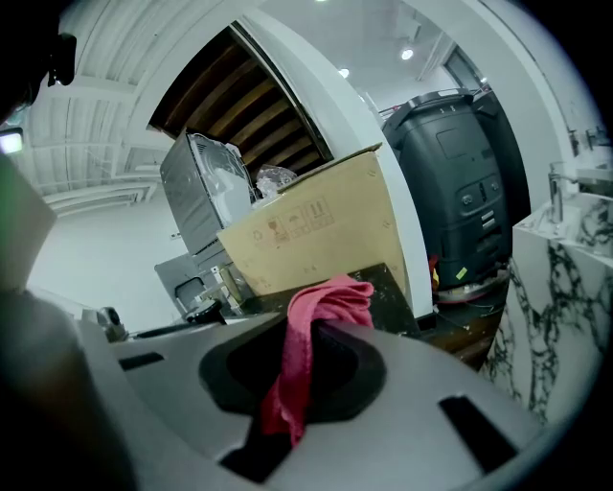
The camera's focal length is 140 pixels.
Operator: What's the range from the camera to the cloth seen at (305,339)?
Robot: 84 mm
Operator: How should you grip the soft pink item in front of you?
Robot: Pinch a bunched fold of the cloth firmly and lift it slowly so it doesn't snag on your gripper.
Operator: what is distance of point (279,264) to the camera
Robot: 421 mm
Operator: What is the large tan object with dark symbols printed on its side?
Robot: A cardboard box
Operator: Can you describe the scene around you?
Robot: You are in a room with white walls and a white ceiling, and a pink cloth is bunched up close in front of you. Behind it is a large cardboard box, with a grey boxy object to its left. To the right are a big dark plastic bin and a white counter with black marble-like veining and a faucet.
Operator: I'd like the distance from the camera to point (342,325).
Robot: 80 mm
